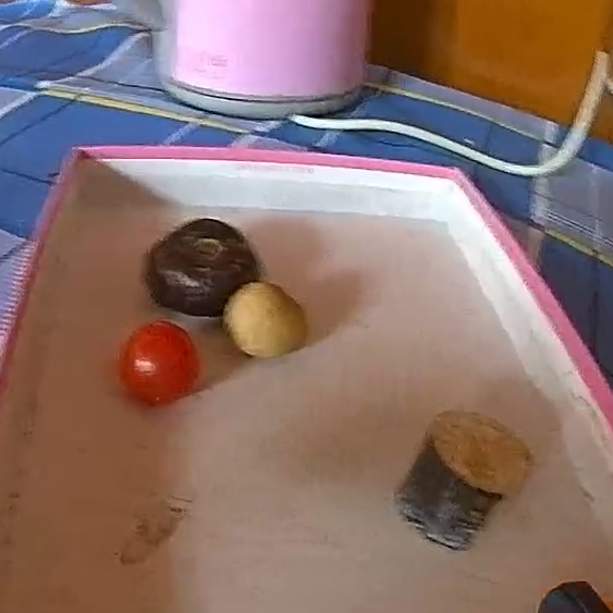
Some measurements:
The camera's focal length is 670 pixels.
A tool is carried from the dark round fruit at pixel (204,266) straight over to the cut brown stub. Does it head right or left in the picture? right
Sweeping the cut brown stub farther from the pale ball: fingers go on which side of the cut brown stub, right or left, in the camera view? left
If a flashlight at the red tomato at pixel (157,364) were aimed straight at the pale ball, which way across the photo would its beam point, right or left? right
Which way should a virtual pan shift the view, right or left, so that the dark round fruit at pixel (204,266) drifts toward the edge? right
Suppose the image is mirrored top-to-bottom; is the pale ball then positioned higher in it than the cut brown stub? no
